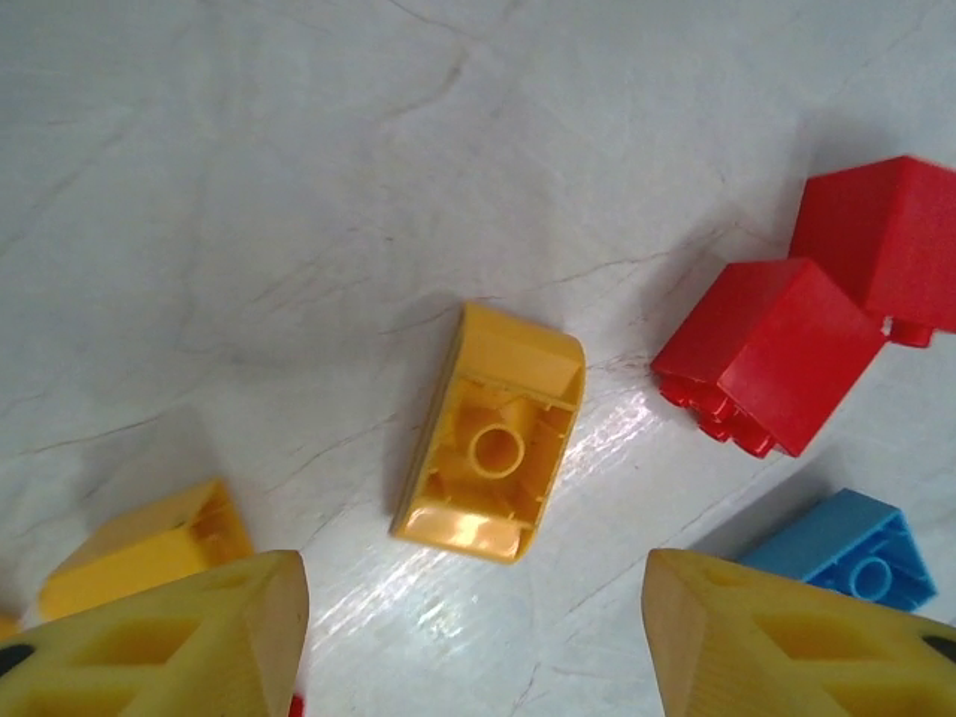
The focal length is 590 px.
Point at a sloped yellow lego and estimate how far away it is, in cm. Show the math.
Pixel: (510, 392)
Opposite edges: (457, 549), (532, 323)
Apparent span = sqrt((532 - 457)^2 + (549 - 323)^2) = 238 px
Actual span: about 5.9 cm
Depth = focal length * actual span / apparent span = 590 * 5.9 / 238 = 14.6 cm
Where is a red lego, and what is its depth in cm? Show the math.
Pixel: (774, 344)
Opposite edges: (707, 432), (827, 277)
Apparent span = sqrt((827 - 707)^2 + (432 - 277)^2) = 196 px
Actual span: about 5.0 cm
Depth = focal length * actual span / apparent span = 590 * 5.0 / 196 = 15.1 cm
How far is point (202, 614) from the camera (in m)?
0.069
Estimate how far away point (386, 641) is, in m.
0.161
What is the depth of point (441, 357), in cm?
15.5
